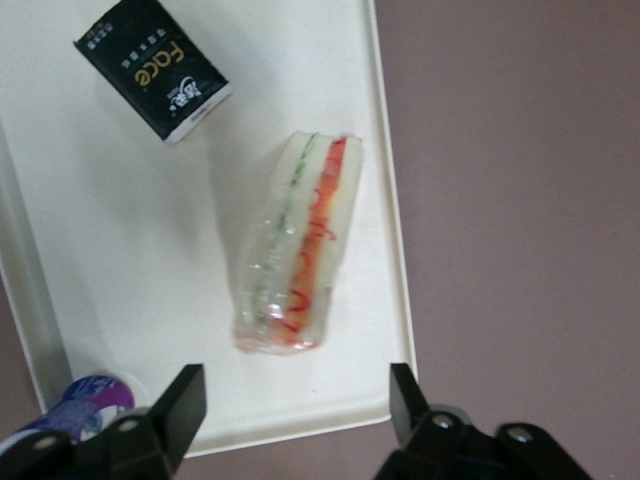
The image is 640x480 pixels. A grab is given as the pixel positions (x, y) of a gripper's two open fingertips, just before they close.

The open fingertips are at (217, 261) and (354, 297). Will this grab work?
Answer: Yes

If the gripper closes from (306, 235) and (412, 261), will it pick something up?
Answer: No

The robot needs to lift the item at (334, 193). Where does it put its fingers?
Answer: [[240, 228], [352, 255]]

